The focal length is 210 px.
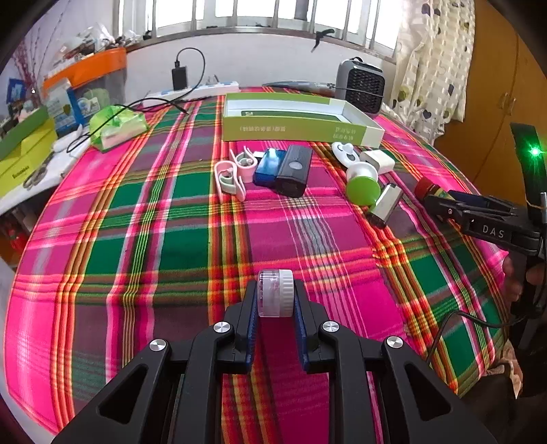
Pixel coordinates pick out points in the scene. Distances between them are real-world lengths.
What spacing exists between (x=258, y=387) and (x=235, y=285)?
0.214ft

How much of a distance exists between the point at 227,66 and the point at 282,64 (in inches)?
7.71

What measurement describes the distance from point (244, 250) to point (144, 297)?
0.256 feet

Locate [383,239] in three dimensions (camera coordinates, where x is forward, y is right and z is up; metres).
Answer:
(0.164, 0.096, -0.006)

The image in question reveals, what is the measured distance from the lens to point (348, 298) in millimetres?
128

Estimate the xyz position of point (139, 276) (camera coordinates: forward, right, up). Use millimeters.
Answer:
(125, -93, -32)

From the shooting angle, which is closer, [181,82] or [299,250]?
[299,250]

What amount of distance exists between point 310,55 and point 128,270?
2.728ft

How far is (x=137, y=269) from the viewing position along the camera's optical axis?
0.422 feet

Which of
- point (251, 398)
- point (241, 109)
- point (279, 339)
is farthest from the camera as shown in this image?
point (241, 109)

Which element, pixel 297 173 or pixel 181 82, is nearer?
pixel 297 173

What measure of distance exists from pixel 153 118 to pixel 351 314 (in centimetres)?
44.9

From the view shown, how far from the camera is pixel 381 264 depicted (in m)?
0.147

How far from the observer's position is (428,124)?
719mm

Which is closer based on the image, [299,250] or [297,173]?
[299,250]

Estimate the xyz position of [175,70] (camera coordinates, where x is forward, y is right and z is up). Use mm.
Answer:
(364, -237, 397)

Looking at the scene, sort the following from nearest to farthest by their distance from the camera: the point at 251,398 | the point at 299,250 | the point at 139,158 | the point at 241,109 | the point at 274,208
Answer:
the point at 251,398, the point at 299,250, the point at 274,208, the point at 139,158, the point at 241,109

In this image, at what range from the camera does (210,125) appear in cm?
29.0

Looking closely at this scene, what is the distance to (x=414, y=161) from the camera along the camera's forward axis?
28.1 cm

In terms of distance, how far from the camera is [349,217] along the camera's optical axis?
17.7cm

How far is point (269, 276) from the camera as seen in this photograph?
0.356 feet

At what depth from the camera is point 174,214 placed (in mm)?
165

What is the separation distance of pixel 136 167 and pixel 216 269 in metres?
0.182
